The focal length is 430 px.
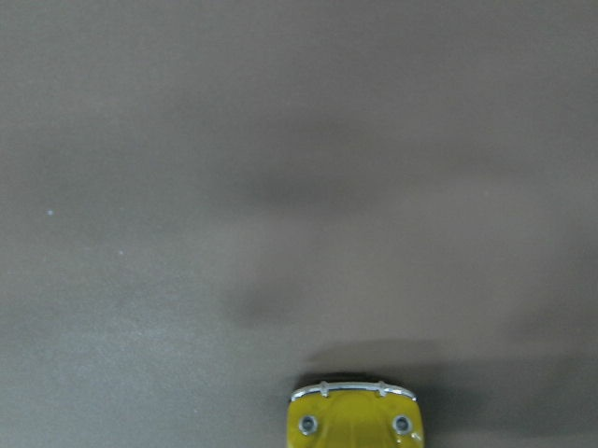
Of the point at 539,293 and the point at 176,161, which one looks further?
the point at 539,293

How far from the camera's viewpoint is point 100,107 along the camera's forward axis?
111 millimetres

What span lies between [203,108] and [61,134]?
0.04m

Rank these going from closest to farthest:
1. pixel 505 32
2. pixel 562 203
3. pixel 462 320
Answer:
pixel 505 32, pixel 562 203, pixel 462 320

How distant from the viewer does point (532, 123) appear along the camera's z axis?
0.11m

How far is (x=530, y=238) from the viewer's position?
0.13 m

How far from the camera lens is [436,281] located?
13.7cm

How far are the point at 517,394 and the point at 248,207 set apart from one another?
0.414 feet

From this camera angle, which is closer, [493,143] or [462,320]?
[493,143]

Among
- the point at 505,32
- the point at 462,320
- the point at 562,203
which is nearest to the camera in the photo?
the point at 505,32

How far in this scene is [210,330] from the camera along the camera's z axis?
0.15 meters

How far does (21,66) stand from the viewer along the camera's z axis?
106 mm

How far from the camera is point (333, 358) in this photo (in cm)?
15.7

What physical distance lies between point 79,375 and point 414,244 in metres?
0.13

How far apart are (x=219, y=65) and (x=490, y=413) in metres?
0.16

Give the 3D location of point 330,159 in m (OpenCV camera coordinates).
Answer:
(0.008, -0.018, 0.117)

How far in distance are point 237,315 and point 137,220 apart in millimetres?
46

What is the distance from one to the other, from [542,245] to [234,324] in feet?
0.33

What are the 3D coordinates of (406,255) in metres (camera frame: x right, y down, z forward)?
(0.033, 0.009, 0.133)

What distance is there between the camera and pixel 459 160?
0.381 feet

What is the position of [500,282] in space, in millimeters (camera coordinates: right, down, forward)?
(64, 18, 137)

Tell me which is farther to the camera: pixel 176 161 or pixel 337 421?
pixel 337 421

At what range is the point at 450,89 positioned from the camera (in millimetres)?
107
